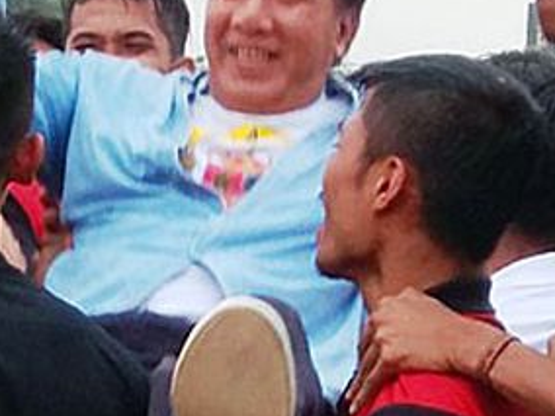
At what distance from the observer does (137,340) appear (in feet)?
9.35

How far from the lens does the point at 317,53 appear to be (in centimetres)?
323

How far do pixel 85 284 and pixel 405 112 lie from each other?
0.70 m

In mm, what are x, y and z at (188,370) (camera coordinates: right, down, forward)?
(-99, 181, 2205)

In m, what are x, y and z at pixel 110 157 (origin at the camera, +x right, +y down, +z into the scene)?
(-0.27, -0.08, 3.14)

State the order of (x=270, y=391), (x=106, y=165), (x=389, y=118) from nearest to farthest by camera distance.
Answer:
(x=270, y=391) < (x=389, y=118) < (x=106, y=165)

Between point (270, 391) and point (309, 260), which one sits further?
point (309, 260)

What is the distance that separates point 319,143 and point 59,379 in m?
0.93

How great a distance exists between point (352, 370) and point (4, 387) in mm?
782

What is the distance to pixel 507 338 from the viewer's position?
92.8 inches

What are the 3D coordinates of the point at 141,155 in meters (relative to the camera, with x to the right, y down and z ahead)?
(-0.22, -0.08, 3.14)

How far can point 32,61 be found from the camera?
8.10ft

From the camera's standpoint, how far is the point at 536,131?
8.77 feet

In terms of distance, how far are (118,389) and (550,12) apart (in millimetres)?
707

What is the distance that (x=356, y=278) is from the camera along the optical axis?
265 cm

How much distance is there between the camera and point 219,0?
3.25 m

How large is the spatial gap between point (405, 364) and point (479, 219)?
301 millimetres

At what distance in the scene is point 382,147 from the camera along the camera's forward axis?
2600 millimetres

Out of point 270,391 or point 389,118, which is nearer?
point 270,391

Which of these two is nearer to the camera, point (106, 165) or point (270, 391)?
point (270, 391)

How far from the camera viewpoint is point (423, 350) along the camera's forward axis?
236cm

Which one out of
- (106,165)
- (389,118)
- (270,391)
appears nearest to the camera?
(270,391)

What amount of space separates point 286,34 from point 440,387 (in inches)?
38.2
